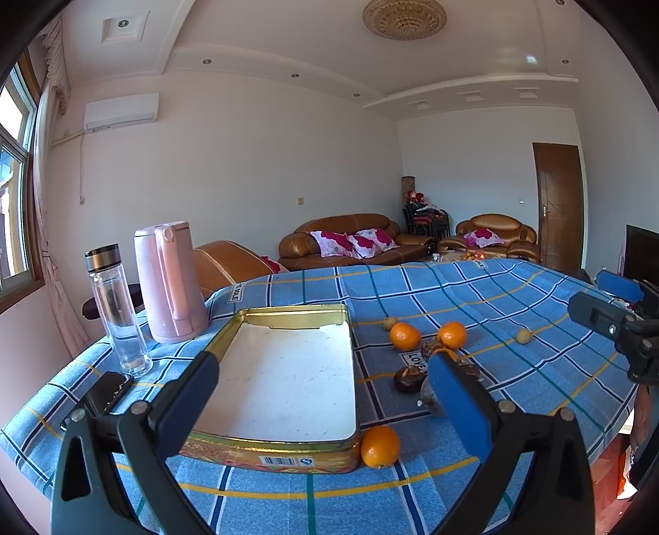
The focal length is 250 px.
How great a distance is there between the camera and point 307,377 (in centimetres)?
31.1

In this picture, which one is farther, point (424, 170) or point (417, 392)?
point (424, 170)

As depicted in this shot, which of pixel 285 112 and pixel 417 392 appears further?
pixel 285 112

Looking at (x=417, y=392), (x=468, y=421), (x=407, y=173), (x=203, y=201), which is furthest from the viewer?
(x=407, y=173)

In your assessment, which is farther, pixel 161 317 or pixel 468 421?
pixel 161 317

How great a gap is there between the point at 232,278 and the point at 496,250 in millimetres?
3165

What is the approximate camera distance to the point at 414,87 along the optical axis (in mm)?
2849

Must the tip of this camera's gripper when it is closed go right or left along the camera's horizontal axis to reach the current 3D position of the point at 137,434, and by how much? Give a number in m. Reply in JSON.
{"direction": "left", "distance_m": 0.056}

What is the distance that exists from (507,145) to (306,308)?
4540mm

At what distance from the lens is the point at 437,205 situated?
409.4cm

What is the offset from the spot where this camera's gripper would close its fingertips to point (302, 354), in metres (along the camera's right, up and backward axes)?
(-0.030, -0.075, -0.240)

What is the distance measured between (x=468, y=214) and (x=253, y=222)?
11.409 ft

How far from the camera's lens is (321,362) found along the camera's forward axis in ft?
1.128

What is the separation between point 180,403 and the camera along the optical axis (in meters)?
0.072

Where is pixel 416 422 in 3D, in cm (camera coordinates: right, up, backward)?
(9.8, -14.6, -21.8)

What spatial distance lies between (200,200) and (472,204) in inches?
160.23

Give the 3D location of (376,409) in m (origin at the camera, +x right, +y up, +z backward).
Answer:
(0.060, -0.142, -0.249)

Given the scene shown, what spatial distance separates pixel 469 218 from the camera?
12.175 ft

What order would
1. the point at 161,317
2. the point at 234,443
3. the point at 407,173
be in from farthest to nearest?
the point at 407,173 → the point at 161,317 → the point at 234,443

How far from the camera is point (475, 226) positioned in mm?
3350

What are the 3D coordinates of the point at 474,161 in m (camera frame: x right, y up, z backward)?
(2.607, 2.059, -3.370)

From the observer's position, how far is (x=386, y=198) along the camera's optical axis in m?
4.194

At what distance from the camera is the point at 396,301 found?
510 mm

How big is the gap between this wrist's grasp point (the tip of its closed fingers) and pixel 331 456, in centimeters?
11.0

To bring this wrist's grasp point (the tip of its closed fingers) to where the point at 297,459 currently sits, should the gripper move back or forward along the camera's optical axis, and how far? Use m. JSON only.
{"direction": "forward", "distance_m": 0.037}

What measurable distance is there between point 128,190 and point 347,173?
291.8 cm

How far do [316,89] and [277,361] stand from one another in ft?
12.648
